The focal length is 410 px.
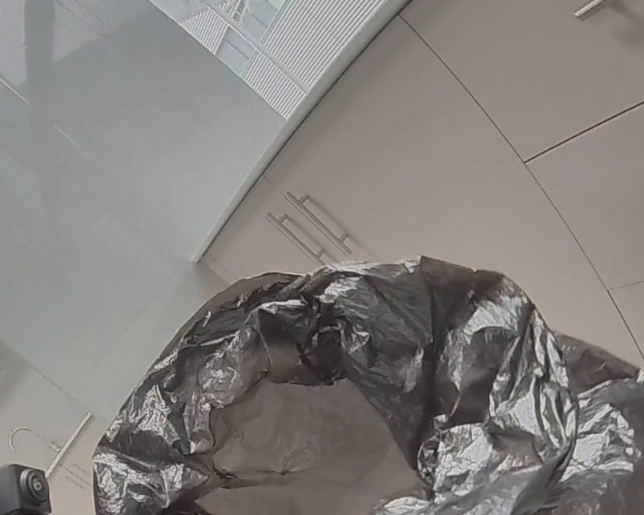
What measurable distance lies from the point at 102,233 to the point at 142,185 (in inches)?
6.42

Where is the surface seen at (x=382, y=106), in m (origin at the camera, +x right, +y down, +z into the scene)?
(0.074, -0.192, 0.524)

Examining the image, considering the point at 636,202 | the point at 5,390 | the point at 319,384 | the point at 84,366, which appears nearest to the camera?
the point at 319,384

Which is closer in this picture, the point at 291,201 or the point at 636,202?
the point at 636,202

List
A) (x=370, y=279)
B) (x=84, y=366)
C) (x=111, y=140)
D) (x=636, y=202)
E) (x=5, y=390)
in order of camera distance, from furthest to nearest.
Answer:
(x=5, y=390)
(x=111, y=140)
(x=84, y=366)
(x=636, y=202)
(x=370, y=279)

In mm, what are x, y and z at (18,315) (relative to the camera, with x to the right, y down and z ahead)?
(-637, 87, 751)

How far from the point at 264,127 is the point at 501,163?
36.80 inches

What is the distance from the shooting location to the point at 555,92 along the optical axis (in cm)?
39.9

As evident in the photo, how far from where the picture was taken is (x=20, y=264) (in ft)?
2.584

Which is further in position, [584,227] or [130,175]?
[130,175]

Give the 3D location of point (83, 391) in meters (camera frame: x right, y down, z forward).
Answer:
(-0.510, 0.257, 0.771)

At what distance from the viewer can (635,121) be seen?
36.5 cm

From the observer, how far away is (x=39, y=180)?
0.867m

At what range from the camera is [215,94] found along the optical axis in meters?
1.233

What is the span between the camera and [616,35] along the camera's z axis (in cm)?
32.8

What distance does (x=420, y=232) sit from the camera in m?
0.638

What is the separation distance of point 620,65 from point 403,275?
395 mm

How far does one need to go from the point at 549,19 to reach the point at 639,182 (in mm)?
201

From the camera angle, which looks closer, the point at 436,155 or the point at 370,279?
the point at 370,279

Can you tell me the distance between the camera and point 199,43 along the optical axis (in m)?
1.256

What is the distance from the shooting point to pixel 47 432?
1.754m

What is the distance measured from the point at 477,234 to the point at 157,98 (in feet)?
3.130

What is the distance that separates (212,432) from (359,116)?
1.598 feet
